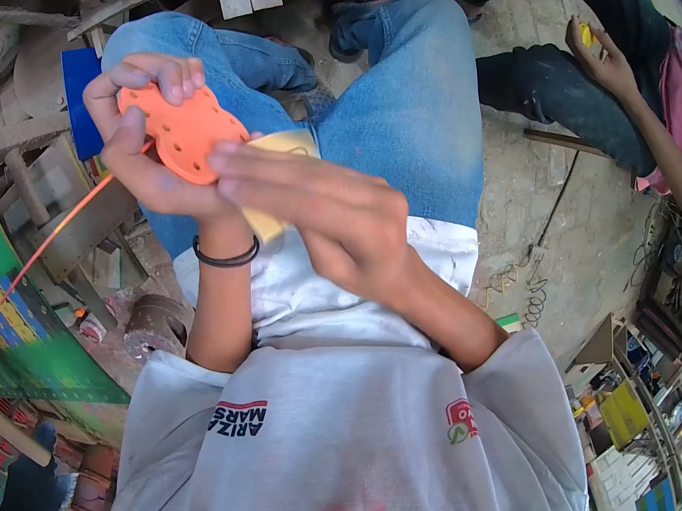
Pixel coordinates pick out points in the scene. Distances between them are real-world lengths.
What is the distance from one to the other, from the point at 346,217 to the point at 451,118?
0.713 ft

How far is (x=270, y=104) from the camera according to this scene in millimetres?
269

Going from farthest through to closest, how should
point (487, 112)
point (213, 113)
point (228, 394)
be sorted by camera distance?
point (487, 112) > point (228, 394) > point (213, 113)

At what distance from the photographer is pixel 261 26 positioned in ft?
1.977

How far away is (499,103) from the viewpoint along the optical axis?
0.420 metres

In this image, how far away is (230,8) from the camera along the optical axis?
0.363m

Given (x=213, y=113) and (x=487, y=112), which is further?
(x=487, y=112)

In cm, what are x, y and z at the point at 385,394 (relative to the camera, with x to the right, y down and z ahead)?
(3.6, 10.4, 21.3)

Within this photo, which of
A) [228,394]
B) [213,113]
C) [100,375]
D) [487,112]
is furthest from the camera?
[487,112]

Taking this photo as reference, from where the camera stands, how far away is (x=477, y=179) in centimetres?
31.6

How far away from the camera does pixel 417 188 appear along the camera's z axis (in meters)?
0.290

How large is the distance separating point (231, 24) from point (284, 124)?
0.624 metres

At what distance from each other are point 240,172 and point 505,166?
1.009m

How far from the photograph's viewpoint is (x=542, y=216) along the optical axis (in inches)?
39.91

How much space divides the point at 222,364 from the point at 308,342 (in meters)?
0.086

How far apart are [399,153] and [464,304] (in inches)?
6.01

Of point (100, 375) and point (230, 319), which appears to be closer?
point (230, 319)

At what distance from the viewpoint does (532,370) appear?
0.238m

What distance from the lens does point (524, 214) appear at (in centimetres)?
100.5

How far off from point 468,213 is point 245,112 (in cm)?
25.1

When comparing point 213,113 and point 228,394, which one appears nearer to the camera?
point 213,113

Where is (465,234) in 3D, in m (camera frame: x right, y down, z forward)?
(0.138, -0.023, 0.317)

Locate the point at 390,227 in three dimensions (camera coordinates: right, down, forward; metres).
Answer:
(0.025, -0.014, 0.152)
